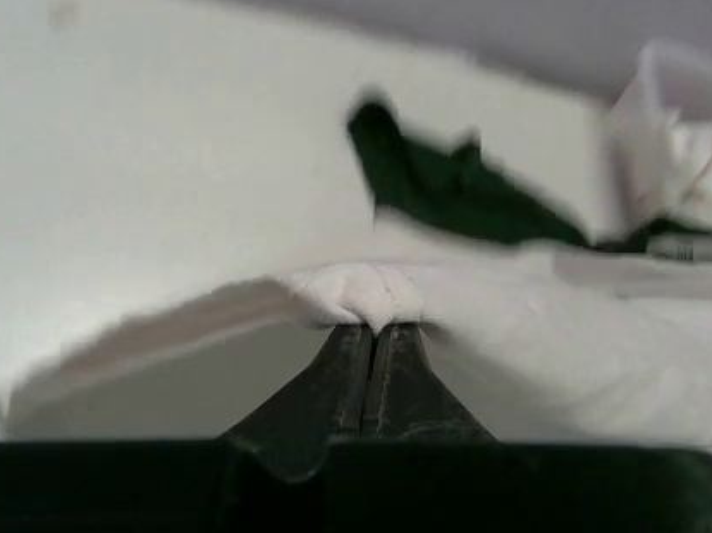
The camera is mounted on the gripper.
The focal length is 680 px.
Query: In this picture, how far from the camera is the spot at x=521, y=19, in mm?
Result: I'd say 760 mm.
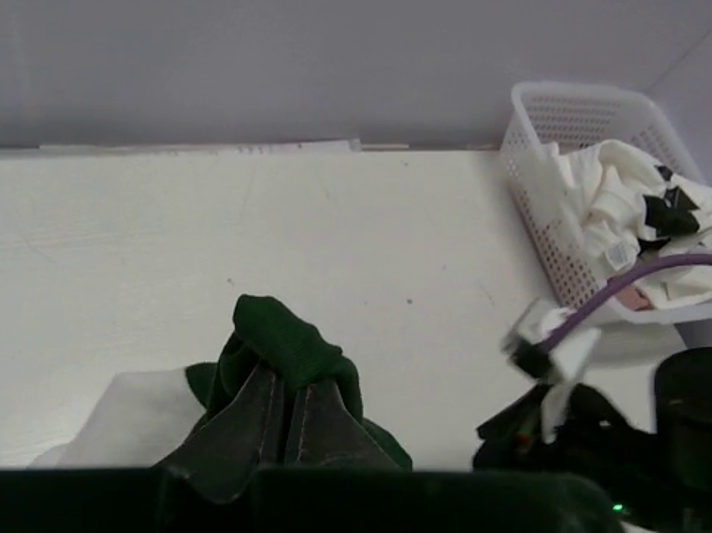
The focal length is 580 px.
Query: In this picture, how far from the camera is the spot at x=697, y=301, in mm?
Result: I'd say 710 mm.
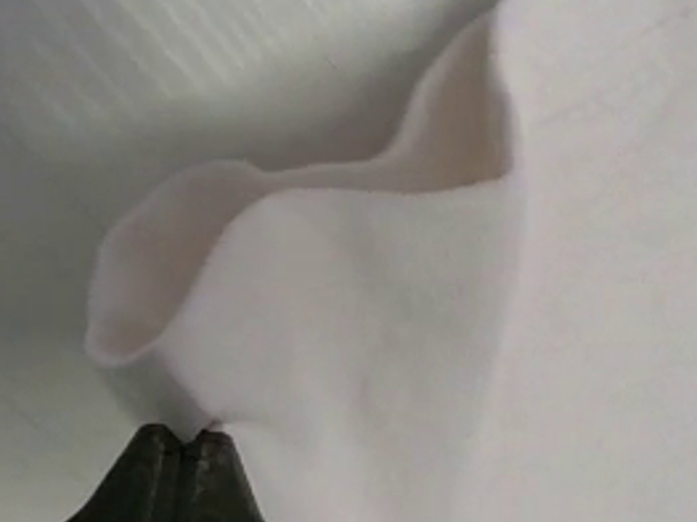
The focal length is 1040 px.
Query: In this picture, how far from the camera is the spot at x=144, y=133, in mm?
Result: I'd say 151 mm.
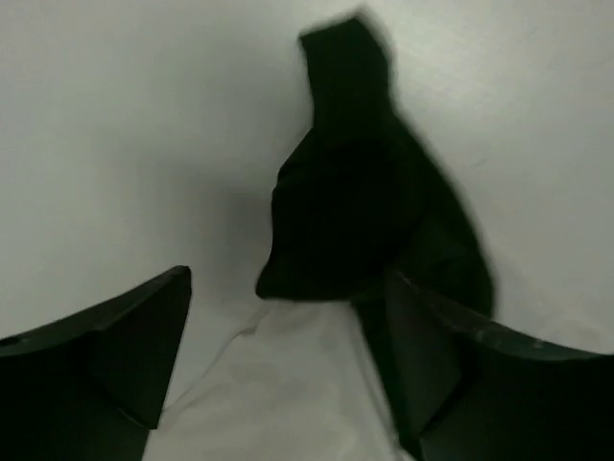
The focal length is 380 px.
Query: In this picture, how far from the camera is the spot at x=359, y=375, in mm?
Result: I'd say 263 mm.
